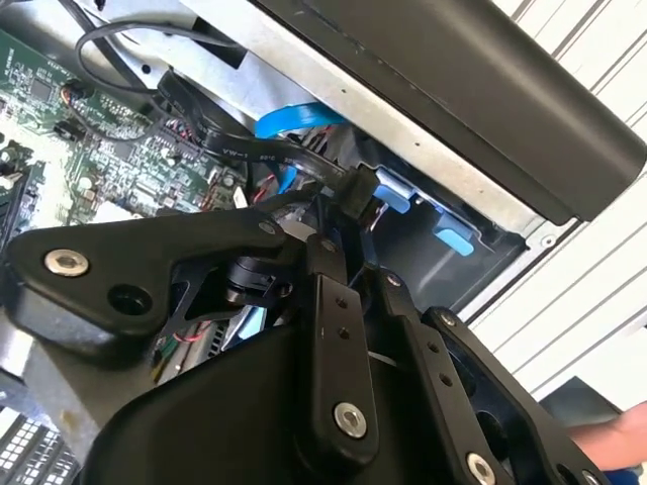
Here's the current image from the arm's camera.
Between the motherboard at (112,153) and the point at (200,308), the one lying at greater depth is the motherboard at (112,153).
Of the point at (34,214) and the point at (398,170), the one farther from the camera is the point at (34,214).
In this image, the depth of the point at (392,455) is roughly 72 millimetres.
Of the point at (621,97) and the point at (418,415), nearest the camera position is the point at (418,415).
The photo places the point at (272,62) at a depth of 113 millimetres.
